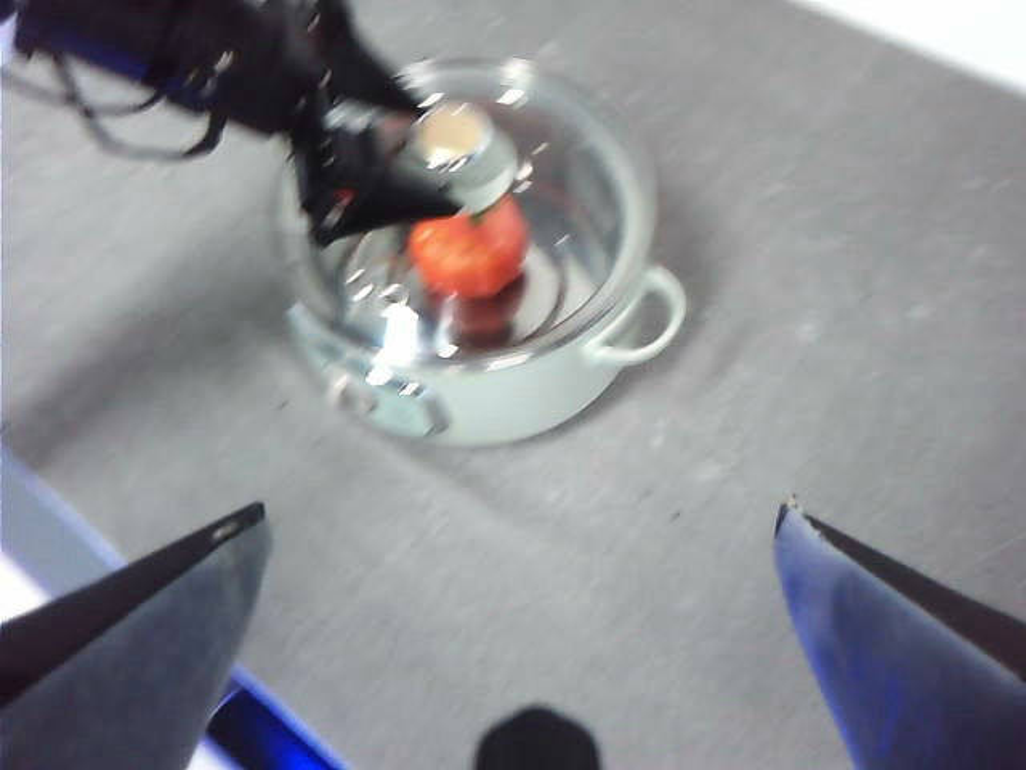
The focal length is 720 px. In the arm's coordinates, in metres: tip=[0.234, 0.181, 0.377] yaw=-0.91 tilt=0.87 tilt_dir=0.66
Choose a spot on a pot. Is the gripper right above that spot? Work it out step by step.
Pot: pixel (496, 403)
Spot straight below the gripper: (517, 702)
Error right in the picture ≈ -0.014 m
Error up in the picture ≈ 0.161 m
Picture right, in the arm's axes = (cos(yaw), sin(yaw)) = (cos(-0.91), sin(-0.91)) = (0.614, -0.790)
Picture up, in the arm's axes = (-sin(yaw), cos(yaw)) = (0.790, 0.614)
Move = error right × picture right + error up × picture up = -0.014 × (0.614, -0.790) + 0.161 × (0.790, 0.614) = (0.119, 0.110) m
New position = tip + move = (0.234, 0.181) + (0.119, 0.110) = (0.353, 0.291) m
Distance to move = √(0.119² + 0.110²) = 0.162 m
Lined up (within 0.02 m)? 0.162 ≥ 0.02, so no
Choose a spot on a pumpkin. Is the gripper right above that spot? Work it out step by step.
Pumpkin: pixel (468, 249)
Spot straight below the gripper: (517, 702)
Error right in the picture ≈ -0.035 m
Error up in the picture ≈ 0.266 m
Picture right, in the arm's axes = (cos(yaw), sin(yaw)) = (cos(-0.91), sin(-0.91)) = (0.614, -0.790)
Picture up, in the arm's axes = (-sin(yaw), cos(yaw)) = (0.790, 0.614)
Move = error right × picture right + error up × picture up = -0.035 × (0.614, -0.790) + 0.266 × (0.790, 0.614) = (0.189, 0.191) m
New position = tip + move = (0.234, 0.181) + (0.189, 0.191) = (0.423, 0.372) m
Distance to move = √(0.189² + 0.191²) = 0.269 m
Lined up (within 0.02 m)? 0.269 ≥ 0.02, so no
